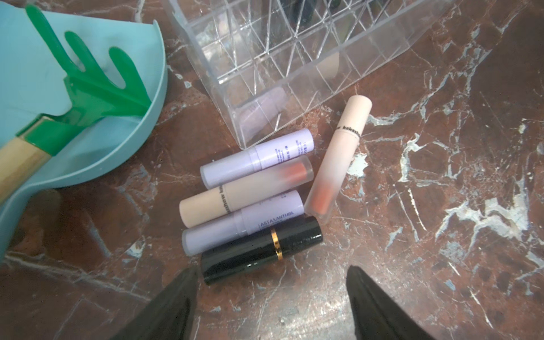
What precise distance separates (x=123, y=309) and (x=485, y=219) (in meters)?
0.28

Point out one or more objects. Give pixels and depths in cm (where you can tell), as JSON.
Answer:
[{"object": "black lipstick", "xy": [262, 250], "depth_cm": 12.1}, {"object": "organizer", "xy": [353, 59]}]

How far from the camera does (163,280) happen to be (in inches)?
5.14

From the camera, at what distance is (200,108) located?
150mm

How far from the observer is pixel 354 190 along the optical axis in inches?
5.89

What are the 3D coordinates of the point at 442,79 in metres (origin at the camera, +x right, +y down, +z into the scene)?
(0.154, -0.075, 0.171)

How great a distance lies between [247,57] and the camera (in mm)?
157

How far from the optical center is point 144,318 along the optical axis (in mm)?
64

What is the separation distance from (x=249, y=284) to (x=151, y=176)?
0.335 feet

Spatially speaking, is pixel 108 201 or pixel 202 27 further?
pixel 202 27

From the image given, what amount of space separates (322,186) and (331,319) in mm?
88

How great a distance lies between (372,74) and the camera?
16.7 centimetres

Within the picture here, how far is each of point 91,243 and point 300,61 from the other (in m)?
0.20

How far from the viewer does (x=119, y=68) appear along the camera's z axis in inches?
4.60

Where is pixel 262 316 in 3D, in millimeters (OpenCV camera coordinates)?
(-6, 95, 132)

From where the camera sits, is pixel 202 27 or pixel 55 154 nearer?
pixel 55 154

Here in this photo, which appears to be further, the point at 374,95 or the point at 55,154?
the point at 374,95

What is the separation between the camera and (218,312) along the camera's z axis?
0.427 feet
